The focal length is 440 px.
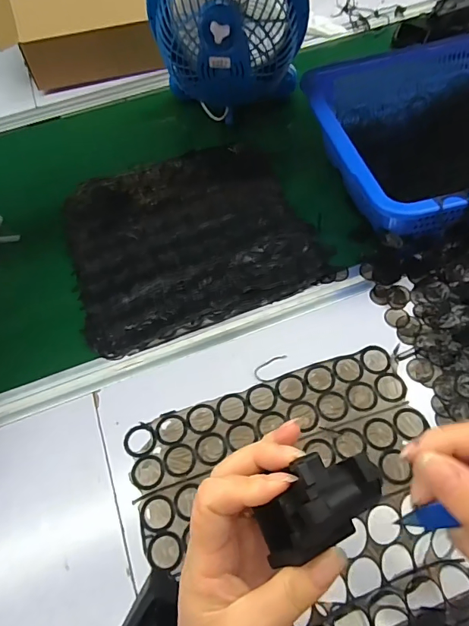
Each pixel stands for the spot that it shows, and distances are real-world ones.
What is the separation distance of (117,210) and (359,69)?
394mm

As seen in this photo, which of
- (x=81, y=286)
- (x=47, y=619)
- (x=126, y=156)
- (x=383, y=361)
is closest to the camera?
(x=47, y=619)

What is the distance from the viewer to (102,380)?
48.9 centimetres

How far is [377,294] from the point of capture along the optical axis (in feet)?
1.706

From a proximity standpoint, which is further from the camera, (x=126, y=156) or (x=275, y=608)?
(x=126, y=156)

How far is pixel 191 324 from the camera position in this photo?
0.521m

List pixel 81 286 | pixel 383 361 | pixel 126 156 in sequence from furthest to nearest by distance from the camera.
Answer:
pixel 126 156
pixel 81 286
pixel 383 361

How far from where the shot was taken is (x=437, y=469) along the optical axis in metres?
0.200

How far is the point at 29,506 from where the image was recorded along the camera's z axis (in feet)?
1.403

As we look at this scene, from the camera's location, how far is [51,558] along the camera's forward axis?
1.310 feet

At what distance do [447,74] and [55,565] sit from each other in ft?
2.531

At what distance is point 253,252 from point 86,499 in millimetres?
343

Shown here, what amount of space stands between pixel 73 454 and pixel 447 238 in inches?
18.54

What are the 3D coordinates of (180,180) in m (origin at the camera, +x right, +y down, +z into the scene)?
(-0.080, -0.196, 0.647)

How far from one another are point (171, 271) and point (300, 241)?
17.4 cm

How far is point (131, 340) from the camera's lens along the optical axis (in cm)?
51.4

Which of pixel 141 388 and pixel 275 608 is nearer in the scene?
pixel 275 608

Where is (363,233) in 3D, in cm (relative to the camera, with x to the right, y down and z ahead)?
(16.8, -10.4, 57.1)

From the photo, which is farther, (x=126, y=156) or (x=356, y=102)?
(x=126, y=156)

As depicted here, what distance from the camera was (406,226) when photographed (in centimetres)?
49.2

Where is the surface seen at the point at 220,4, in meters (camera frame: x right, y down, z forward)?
(-0.018, -0.396, 0.561)

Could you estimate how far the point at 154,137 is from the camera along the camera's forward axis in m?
0.789

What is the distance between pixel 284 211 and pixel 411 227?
0.179 metres
